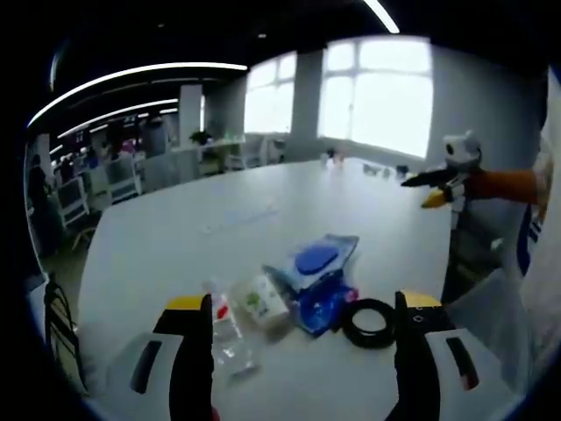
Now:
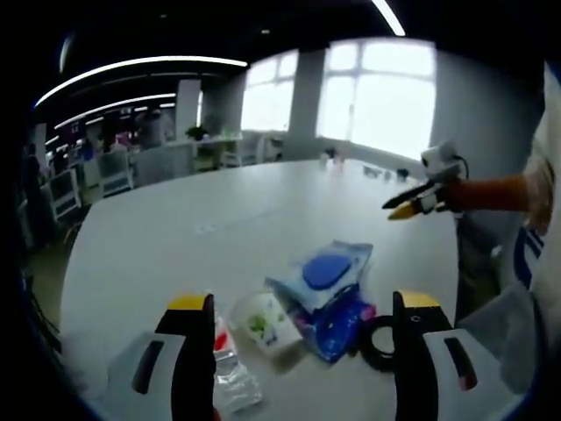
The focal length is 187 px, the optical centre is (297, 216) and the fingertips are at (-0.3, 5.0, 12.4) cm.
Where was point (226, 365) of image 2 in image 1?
[226, 336]
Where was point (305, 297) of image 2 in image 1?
[294, 280]
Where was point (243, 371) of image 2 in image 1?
[240, 340]
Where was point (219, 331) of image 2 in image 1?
[221, 304]
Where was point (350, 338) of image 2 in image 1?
[333, 316]
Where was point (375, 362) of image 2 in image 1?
[356, 339]
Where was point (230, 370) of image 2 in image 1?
[230, 341]
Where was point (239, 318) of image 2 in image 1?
[239, 297]
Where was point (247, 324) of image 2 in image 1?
[244, 299]
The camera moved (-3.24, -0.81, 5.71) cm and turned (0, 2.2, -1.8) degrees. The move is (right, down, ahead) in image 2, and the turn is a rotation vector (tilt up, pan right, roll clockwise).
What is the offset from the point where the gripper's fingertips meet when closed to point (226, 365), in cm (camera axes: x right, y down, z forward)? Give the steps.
Same point in image 1: (226, 336)
Lens distortion: too large to triangulate
Depth ≈ 14.3 cm
Right of the camera ≈ -7.8 cm
Down from the camera ≈ 16.1 cm
Offset = (right, down, depth) - fingertips = (-7.8, 16.1, 14.3) - (-0.3, 5.0, 12.4) = (-7.5, 11.1, 1.9) cm
Is that point where the fingertips would close? no
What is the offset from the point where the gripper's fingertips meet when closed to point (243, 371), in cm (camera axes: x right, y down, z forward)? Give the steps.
Same point in image 1: (240, 340)
Lens distortion: too large to triangulate
Depth ≈ 15.0 cm
Right of the camera ≈ -6.2 cm
Down from the camera ≈ 17.6 cm
Offset = (right, down, depth) - fingertips = (-6.2, 17.6, 15.0) - (-0.3, 5.0, 12.4) = (-5.9, 12.6, 2.6) cm
Is that point where the fingertips would close? no
